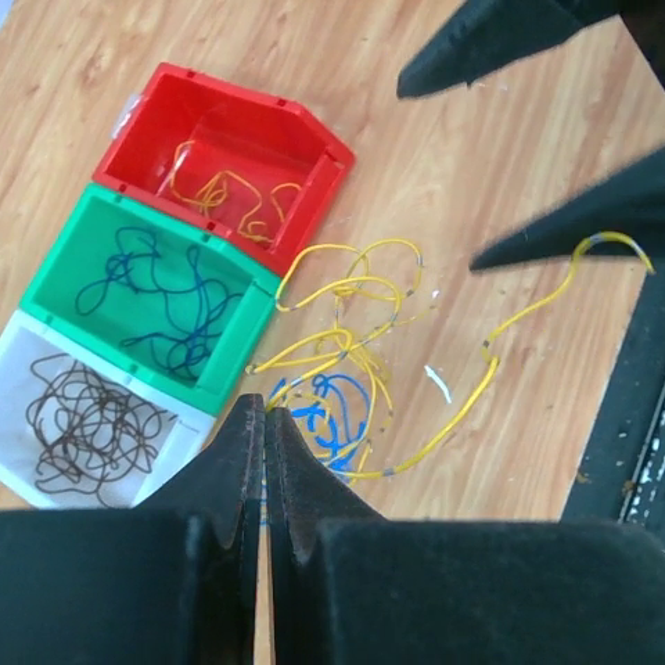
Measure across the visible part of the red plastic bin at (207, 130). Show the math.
Actual size ≈ 18.3 cm
Edges: (132, 109), (325, 209)
Size in pixels = √((325 − 132)² + (209 − 109)²) = 217 px
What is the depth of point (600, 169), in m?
0.463
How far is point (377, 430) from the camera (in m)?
0.465
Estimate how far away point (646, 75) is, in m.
0.469
